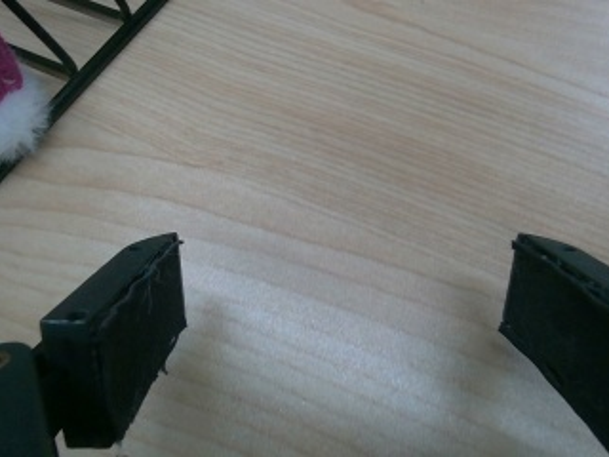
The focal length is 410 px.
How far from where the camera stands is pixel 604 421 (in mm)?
67

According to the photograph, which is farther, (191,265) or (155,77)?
(155,77)

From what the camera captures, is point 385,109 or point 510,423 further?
point 385,109

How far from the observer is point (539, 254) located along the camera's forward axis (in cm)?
7.8

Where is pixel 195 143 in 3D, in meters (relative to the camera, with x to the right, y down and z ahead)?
(-0.035, -0.027, 0.132)

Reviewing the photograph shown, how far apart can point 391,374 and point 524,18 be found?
14.1 centimetres

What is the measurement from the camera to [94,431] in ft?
0.210

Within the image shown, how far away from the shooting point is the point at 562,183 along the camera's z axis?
4.87 inches

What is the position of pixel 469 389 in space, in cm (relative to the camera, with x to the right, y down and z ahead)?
(4.0, 3.9, 10.0)

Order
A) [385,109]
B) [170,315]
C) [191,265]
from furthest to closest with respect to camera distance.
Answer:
[385,109]
[191,265]
[170,315]

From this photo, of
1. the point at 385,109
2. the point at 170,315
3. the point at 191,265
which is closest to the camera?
the point at 170,315

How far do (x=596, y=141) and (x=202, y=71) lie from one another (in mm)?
133

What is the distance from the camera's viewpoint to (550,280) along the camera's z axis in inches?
2.96

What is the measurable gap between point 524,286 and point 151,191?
10.3cm

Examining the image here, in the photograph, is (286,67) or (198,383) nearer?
(198,383)

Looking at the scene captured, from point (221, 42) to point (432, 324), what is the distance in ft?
0.398

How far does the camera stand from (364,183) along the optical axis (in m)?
0.125

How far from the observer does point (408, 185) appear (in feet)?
0.409

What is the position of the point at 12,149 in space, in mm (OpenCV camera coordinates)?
(-86, -23, 122)

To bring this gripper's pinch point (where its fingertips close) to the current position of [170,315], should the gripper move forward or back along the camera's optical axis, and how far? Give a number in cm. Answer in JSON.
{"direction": "back", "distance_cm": 2.9}

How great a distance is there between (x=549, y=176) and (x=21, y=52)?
0.612 feet

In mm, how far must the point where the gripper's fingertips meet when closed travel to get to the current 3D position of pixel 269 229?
23

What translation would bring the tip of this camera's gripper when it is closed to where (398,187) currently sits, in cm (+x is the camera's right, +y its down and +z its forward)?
(1.8, -2.1, 1.2)

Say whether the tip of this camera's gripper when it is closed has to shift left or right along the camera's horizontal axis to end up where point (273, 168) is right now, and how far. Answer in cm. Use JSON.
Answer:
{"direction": "left", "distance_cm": 2.0}

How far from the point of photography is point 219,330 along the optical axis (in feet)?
0.350

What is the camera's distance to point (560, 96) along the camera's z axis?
138 millimetres

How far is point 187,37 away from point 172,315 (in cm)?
11.3
